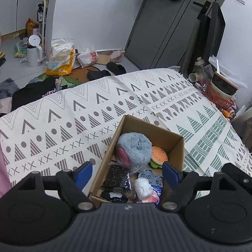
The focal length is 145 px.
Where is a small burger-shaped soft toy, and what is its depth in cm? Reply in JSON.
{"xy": [158, 156], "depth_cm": 34.2}
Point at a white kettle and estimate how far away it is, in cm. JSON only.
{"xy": [33, 52], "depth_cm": 93.8}
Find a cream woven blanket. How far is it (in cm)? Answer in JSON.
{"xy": [83, 116], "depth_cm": 39.5}
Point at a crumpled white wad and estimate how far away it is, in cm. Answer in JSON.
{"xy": [144, 187], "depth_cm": 26.3}
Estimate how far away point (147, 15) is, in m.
1.155
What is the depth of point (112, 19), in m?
1.112
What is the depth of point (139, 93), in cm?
52.6
